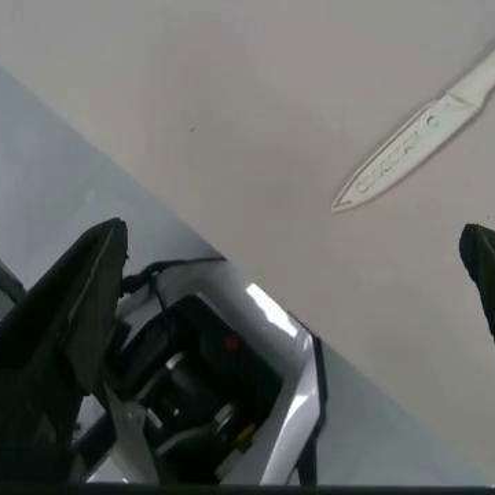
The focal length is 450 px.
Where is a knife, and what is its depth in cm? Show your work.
Position in the image: (451, 113)
Opposite edges: (449, 89), (473, 117)
Apparent span = √((473 − 449)² + (117 − 89)²) = 37 px
Actual span ≈ 2.7 cm
Distance from the camera = focal length × actual span / apparent span = 450 × 2.7 / 37 = 32.8 cm
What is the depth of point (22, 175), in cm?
148.3
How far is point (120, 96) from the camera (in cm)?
39.5
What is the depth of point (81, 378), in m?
0.09
